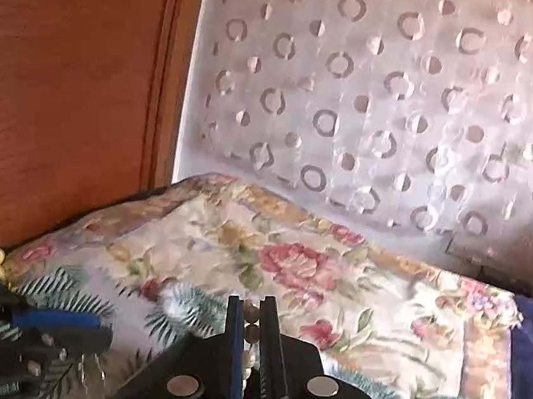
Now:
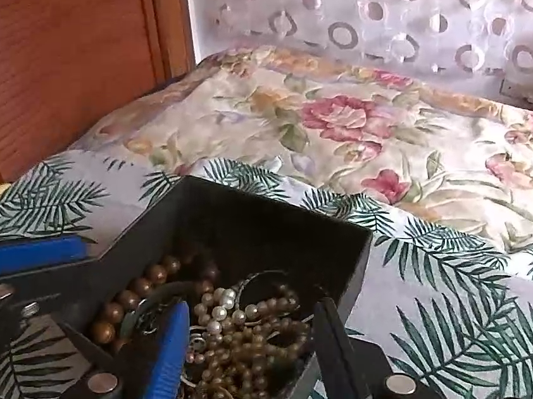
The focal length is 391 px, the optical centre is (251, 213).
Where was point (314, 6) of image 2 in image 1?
[294, 145]
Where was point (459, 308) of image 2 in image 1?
out of view
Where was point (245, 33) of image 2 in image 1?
[226, 154]
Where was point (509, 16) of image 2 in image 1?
[469, 184]
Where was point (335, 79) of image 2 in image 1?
[297, 226]
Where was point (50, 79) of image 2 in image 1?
[54, 165]
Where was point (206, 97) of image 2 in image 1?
[183, 220]
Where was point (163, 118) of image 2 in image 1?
[143, 231]
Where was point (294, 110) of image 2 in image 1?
[255, 250]
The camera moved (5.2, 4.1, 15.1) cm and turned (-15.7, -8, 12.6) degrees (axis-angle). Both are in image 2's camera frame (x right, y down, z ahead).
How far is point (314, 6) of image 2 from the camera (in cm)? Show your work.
Match in image 1: (294, 145)
Lens distortion: too large to triangulate
Depth by eye: about 177.3 cm
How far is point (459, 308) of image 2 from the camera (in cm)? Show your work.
Match in image 1: out of view, so can't triangulate
Depth by eye: about 22.1 cm
